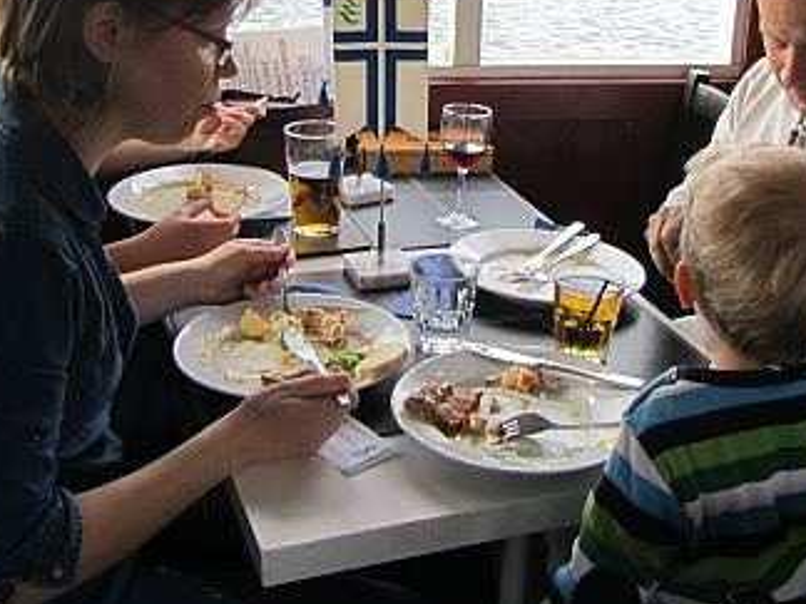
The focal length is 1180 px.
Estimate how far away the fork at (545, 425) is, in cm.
126.5
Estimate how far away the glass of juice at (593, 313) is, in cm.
146.1
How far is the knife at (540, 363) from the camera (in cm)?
139.3
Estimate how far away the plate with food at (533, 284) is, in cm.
174.1
